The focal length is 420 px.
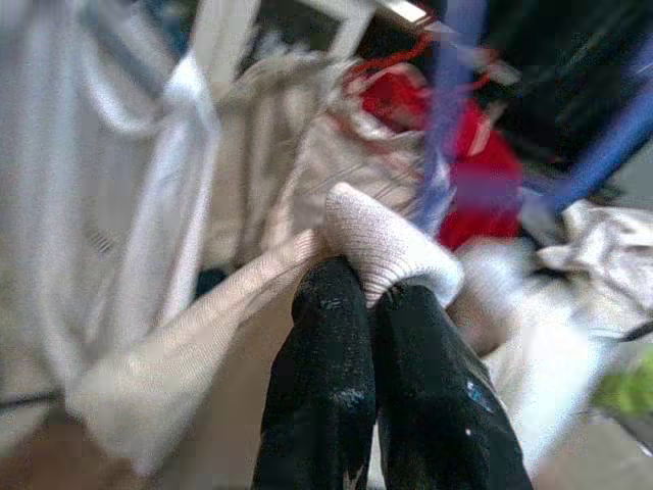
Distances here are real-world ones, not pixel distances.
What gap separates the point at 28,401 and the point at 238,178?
665 millimetres

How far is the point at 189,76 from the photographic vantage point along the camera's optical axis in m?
0.384

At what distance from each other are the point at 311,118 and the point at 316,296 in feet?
1.856

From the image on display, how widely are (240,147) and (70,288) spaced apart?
0.317 meters

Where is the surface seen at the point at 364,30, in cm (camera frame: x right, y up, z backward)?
(9.2, 54.7, -104.4)

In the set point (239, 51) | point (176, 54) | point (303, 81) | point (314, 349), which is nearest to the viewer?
point (314, 349)

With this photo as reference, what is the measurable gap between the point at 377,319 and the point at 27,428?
104.0 cm

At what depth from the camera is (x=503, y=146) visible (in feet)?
2.338

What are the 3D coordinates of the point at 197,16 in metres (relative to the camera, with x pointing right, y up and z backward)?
(-0.305, 0.529, -0.948)

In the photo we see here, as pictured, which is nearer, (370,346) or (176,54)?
(370,346)

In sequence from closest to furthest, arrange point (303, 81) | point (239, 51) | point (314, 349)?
point (314, 349), point (303, 81), point (239, 51)

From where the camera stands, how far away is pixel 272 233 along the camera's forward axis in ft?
1.968

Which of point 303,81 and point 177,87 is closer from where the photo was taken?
point 177,87

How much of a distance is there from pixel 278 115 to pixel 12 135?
32.8 centimetres

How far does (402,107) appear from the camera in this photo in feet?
2.269

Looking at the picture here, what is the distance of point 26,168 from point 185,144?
0.197 m

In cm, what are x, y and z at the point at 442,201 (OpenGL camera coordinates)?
(16.8, 6.4, -61.1)

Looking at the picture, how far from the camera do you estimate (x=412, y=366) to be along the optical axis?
0.206 ft

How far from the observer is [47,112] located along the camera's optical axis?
427mm

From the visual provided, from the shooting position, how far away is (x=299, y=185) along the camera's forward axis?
667 millimetres

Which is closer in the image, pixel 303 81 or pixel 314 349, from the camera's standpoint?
pixel 314 349

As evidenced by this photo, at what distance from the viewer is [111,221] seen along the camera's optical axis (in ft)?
1.559

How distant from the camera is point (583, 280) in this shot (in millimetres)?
691
